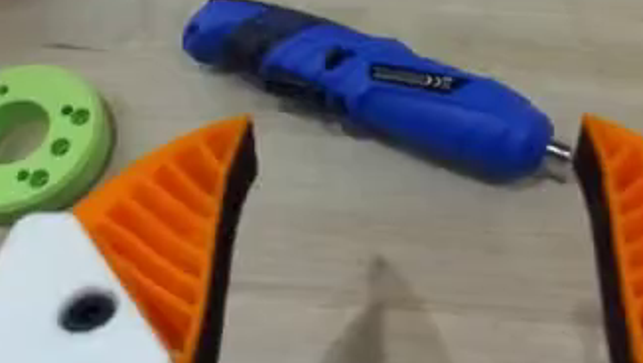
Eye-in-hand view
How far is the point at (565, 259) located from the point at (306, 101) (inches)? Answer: Taking depth into account, the point at (565, 259) and the point at (306, 101) are 4.2 inches apart.
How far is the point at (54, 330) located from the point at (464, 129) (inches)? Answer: Taking depth into account, the point at (54, 330) and the point at (464, 129) are 5.9 inches apart.
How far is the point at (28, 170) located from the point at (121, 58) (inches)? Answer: Taking depth into account, the point at (28, 170) and the point at (121, 58) are 2.6 inches apart.
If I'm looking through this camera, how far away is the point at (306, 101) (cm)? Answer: The estimated depth of the point at (306, 101) from the camera is 26.7 centimeters.
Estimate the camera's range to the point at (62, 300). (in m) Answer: The depth of the point at (62, 300) is 0.124 meters.
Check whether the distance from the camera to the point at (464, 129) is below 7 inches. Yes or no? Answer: no
